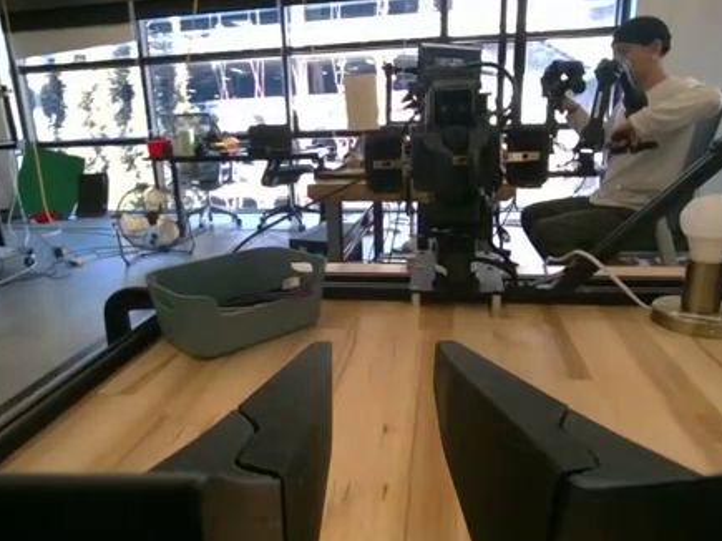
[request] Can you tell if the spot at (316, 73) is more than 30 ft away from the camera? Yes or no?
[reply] no
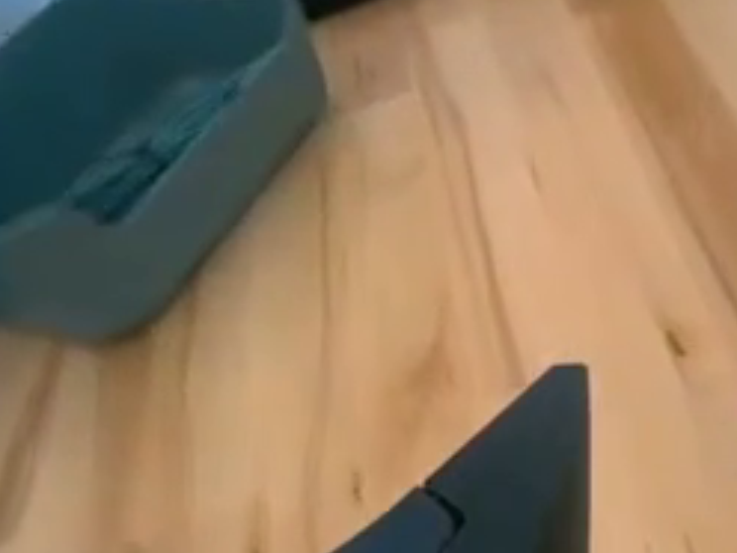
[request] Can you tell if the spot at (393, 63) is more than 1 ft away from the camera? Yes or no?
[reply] yes
